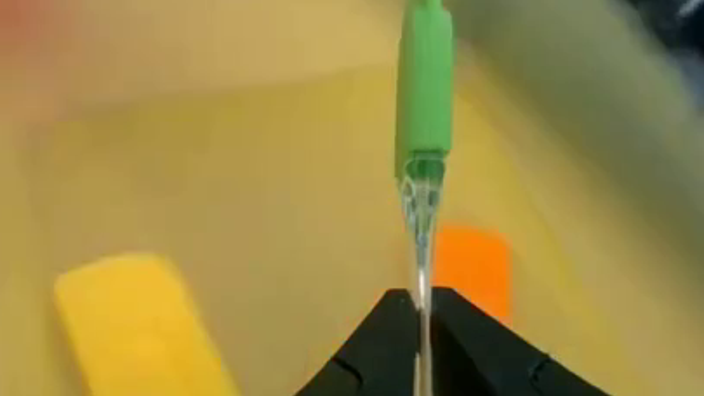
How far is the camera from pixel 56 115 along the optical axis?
17.6 cm

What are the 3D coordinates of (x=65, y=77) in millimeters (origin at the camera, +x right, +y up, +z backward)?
(-92, 39, -181)

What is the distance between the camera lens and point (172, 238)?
0.531 ft

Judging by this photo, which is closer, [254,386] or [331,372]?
[331,372]

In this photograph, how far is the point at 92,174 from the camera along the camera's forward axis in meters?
0.169

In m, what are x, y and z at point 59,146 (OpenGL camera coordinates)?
(-0.089, 0.016, -0.172)

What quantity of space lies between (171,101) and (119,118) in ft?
0.060

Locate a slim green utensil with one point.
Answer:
(425, 73)

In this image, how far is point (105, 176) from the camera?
0.555 ft

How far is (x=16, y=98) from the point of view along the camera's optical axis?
0.172 meters

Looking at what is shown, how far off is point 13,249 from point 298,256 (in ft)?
0.254

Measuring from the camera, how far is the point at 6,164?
16.2 cm

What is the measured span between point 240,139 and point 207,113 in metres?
0.015

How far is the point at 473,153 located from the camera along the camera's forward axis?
0.689 ft

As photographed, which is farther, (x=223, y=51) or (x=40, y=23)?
(x=223, y=51)

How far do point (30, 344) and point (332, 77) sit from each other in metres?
0.137

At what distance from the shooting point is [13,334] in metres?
0.138

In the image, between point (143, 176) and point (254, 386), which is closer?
point (254, 386)
